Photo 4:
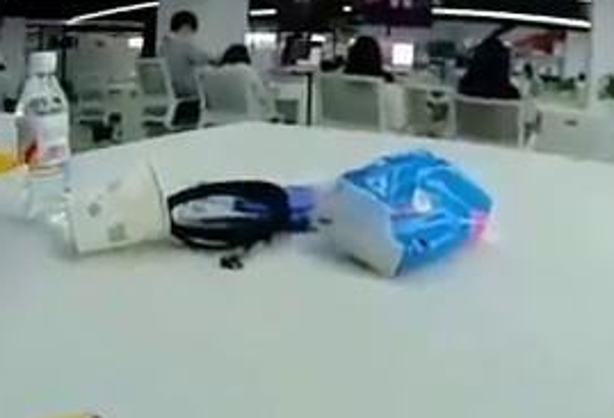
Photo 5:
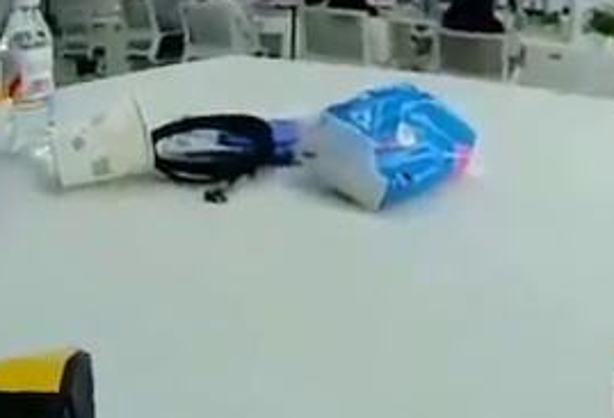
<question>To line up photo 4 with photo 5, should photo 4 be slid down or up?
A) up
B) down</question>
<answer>A)</answer>
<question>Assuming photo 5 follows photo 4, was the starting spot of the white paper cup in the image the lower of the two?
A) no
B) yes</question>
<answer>B)</answer>
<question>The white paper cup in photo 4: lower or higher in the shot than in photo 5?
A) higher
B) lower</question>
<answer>B)</answer>
